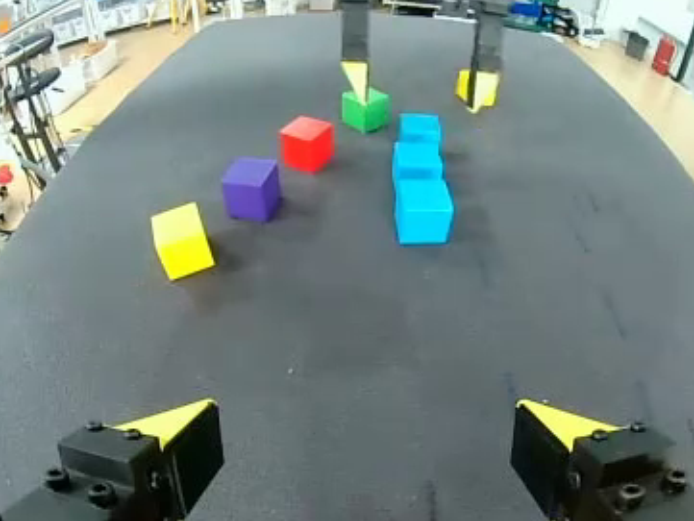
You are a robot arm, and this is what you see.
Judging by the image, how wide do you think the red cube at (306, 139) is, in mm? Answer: 40 millimeters
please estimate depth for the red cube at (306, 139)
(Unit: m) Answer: 0.282 meters
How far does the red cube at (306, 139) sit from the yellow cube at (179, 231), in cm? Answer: 11.7 centimeters
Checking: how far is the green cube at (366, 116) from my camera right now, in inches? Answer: 13.2 inches
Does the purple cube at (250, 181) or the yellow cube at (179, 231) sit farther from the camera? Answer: The purple cube
